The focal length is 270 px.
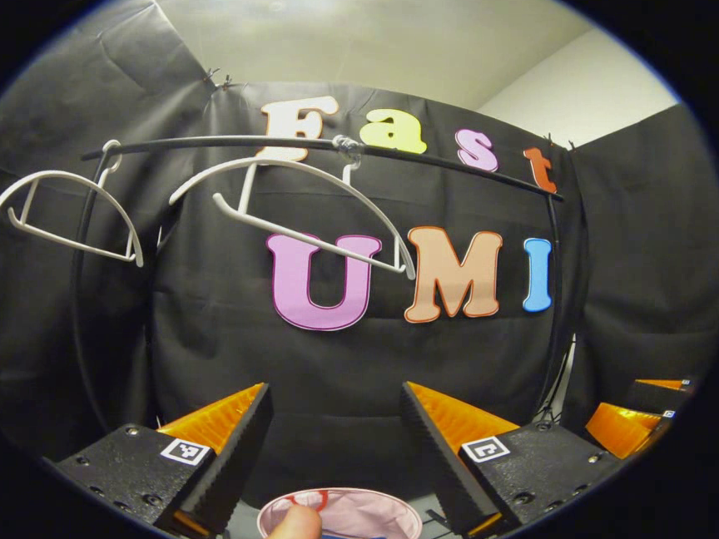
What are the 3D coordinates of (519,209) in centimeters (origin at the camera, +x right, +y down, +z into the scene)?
(58.6, -24.0, 81.5)

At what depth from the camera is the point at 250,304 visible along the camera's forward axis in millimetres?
660

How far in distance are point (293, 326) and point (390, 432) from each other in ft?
1.55

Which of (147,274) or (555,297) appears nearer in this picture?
(555,297)

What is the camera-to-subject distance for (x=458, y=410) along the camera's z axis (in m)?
0.11

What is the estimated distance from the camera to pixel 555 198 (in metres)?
0.44

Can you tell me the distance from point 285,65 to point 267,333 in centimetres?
196.9

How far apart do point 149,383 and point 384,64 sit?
237.0cm

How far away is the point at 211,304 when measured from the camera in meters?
0.63

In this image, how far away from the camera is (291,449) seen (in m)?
0.62

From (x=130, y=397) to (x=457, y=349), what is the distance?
938 millimetres

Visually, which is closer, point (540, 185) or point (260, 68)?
point (540, 185)

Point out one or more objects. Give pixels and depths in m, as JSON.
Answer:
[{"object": "black rail", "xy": [319, 146], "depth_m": 0.315}]

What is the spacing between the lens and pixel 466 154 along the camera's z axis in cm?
82.1

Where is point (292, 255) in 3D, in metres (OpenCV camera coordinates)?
(-0.178, -0.041, 0.692)

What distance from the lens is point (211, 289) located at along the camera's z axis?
632 mm

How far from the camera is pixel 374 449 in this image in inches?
25.57

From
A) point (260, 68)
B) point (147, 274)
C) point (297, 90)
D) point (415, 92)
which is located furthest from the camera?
point (415, 92)
